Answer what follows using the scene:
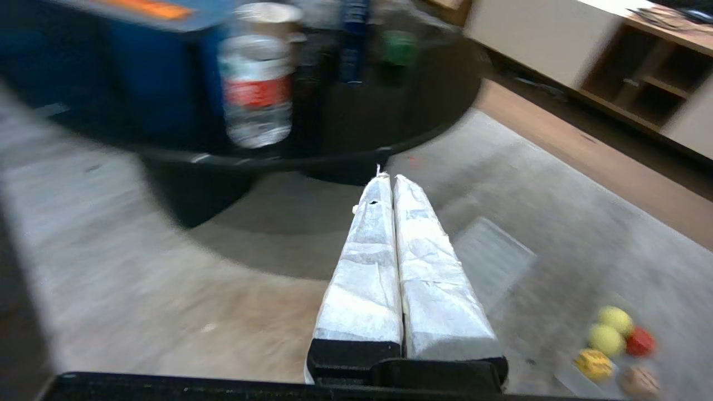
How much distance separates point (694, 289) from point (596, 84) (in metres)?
0.92

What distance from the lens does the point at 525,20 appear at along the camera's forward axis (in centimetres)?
157.5

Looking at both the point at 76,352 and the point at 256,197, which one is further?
the point at 256,197

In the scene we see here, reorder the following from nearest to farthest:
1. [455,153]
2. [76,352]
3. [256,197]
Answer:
[76,352], [256,197], [455,153]

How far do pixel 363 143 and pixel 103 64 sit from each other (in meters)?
0.43

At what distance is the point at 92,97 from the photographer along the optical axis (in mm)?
495

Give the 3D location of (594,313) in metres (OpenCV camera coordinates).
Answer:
(0.598, 0.260, 0.896)

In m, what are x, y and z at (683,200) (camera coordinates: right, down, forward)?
(1.190, -0.033, 1.291)

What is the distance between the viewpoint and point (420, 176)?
1.15m

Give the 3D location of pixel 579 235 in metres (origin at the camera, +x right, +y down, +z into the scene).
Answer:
(0.676, 0.078, 1.079)

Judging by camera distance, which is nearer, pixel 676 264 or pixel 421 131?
pixel 421 131

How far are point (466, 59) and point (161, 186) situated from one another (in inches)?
27.52

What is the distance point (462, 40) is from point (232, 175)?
64.4 centimetres

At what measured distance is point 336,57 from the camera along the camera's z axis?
0.69 meters

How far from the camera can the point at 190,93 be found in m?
0.54

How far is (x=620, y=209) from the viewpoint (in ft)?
3.93

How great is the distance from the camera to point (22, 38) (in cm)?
57.1

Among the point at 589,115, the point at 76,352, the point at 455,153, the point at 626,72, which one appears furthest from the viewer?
the point at 589,115

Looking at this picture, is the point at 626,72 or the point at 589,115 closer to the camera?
the point at 626,72

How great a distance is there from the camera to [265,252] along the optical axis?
2.882 ft

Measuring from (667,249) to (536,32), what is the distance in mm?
1027

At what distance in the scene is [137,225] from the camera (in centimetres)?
87.8

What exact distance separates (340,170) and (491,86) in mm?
1055
